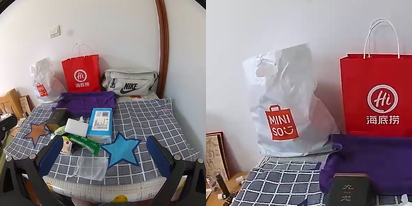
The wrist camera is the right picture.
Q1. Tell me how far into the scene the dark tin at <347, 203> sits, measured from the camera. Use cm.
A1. about 35.8 cm

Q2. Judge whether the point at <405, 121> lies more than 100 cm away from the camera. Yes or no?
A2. no

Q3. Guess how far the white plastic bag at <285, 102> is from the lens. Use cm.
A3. about 56.1 cm

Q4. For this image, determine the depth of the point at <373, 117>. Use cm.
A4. about 60.8 cm

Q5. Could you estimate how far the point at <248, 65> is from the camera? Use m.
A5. about 0.609 m

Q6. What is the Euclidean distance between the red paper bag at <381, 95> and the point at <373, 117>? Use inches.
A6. about 2.8 in

